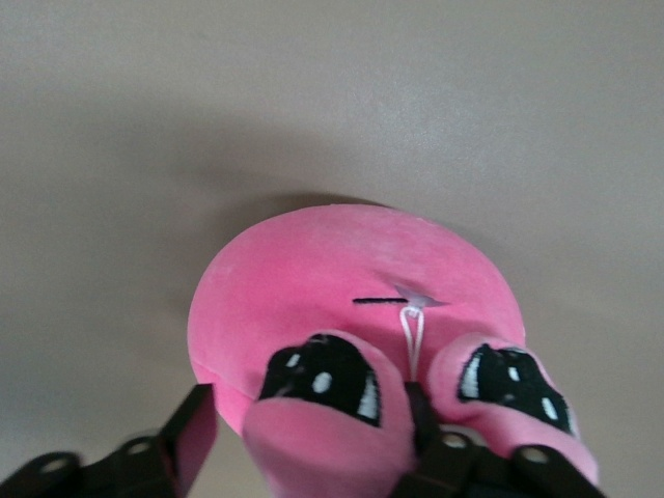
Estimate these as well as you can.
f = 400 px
Query: Find the depth of the spot at x=125, y=231.
Result: Around 27.0 centimetres.
Query: Tell me how much more distant the spot at x=154, y=381 is than the dark eye at x=321, y=380.
Result: Approximately 16.9 centimetres.
Query: The spot at x=334, y=78 vs the toy at x=342, y=281, which is nearer the lens?
Result: The toy at x=342, y=281 is in front.
Query: What distance separates the dark eye at x=321, y=380 from the toy at x=342, y=281?
Result: I'd say 5.3 centimetres.
Query: distance the spot at x=125, y=231 and the spot at x=300, y=277
Result: I'd say 15.8 centimetres.
Query: Camera distance of the spot at x=300, y=277?
Result: Estimated at 17.9 centimetres.
Query: Check whether the distance from the camera to the spot at x=306, y=291 exceeds 7.5 centimetres.
Result: yes
Query: Checking: how far is the spot at x=109, y=19 from the spot at x=334, y=78?
Result: That's roughly 13.6 centimetres.
